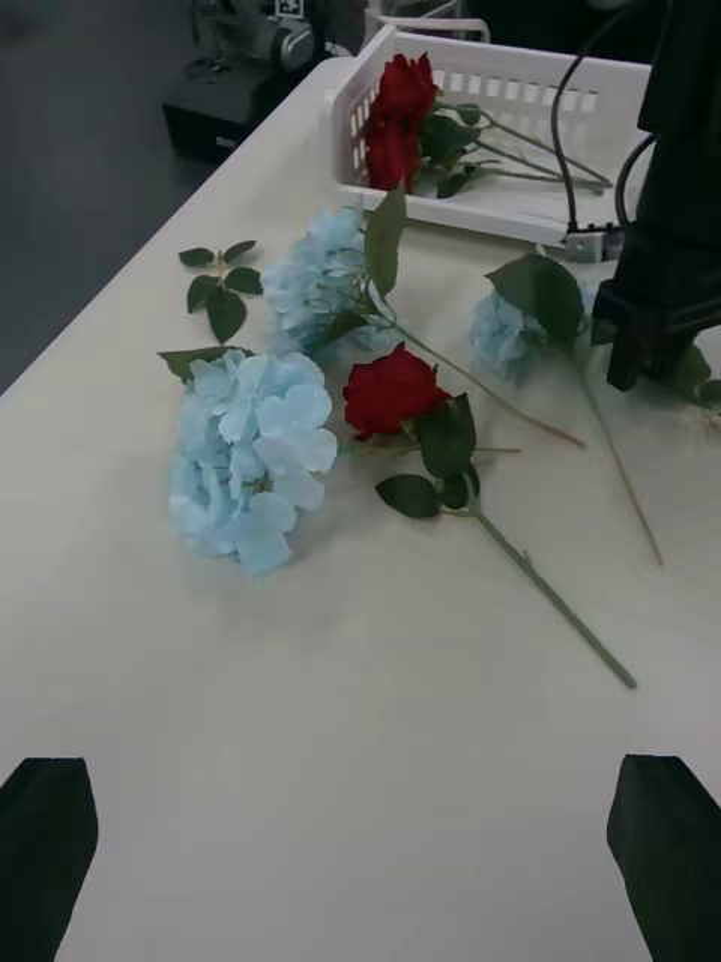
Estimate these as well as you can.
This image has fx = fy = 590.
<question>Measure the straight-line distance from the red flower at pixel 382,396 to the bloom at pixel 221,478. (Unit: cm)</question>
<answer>14.2cm or so.</answer>
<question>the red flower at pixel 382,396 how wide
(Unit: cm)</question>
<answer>The red flower at pixel 382,396: about 5.2cm.</answer>
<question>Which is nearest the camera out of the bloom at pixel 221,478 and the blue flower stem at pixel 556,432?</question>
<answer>The bloom is nearer.</answer>
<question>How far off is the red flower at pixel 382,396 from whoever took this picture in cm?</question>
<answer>About 46.8cm from the camera.</answer>
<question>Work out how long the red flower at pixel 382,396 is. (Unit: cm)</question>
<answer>That's around 8.0cm.</answer>
